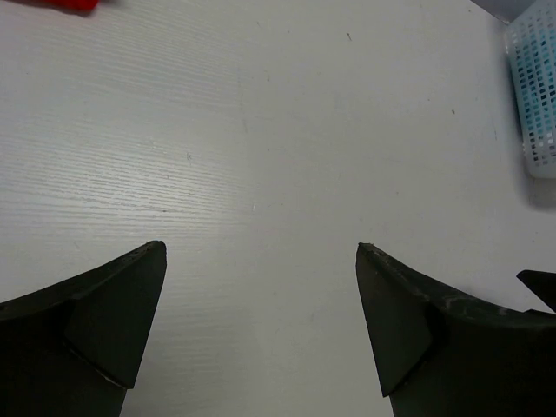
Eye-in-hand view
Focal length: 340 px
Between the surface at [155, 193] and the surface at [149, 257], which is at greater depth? I think the surface at [155, 193].
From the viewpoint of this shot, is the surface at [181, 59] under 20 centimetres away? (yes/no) No.
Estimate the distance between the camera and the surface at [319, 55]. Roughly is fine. About 38 centimetres.
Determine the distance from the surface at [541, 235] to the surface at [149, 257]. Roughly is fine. About 68 centimetres, straight-line.
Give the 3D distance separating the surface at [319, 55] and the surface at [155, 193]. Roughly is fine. I get 24 centimetres.
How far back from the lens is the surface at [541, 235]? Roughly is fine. The surface at [541, 235] sits about 58 centimetres away.
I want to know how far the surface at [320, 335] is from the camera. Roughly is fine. Around 33 centimetres.
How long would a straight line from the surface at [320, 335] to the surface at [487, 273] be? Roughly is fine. Estimated: 31 centimetres.
